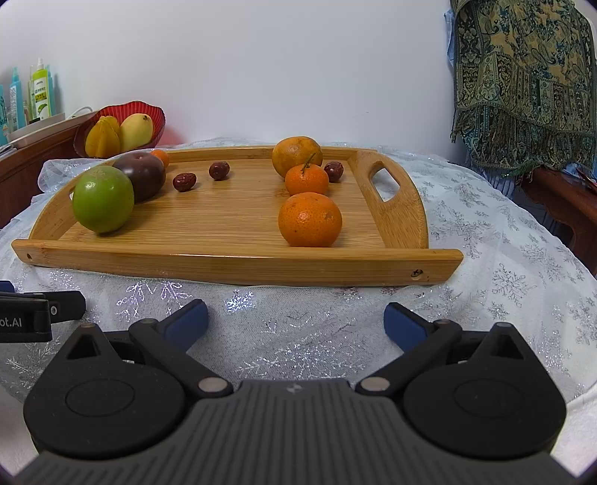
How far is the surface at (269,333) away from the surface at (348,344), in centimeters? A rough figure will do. 4 cm
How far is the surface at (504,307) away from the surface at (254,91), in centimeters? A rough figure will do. 64 cm
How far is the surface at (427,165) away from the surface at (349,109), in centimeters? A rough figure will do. 27 cm
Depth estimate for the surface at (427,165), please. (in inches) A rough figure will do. 17 in
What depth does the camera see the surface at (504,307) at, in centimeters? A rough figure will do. 15 cm
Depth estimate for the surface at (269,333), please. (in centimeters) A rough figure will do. 14 cm
